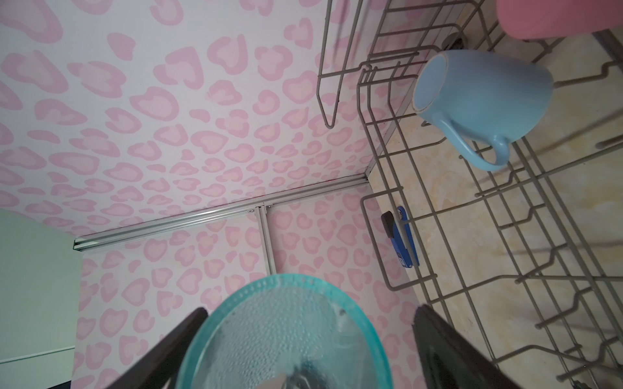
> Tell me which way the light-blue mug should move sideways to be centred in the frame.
left
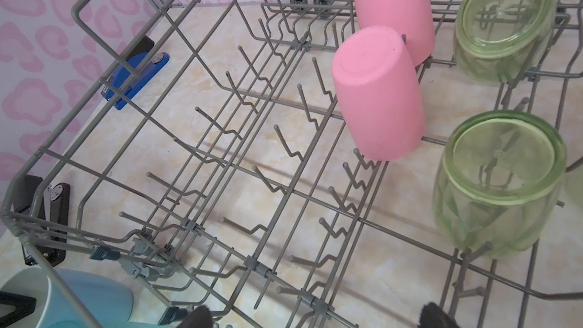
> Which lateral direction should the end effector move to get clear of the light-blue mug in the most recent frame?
right
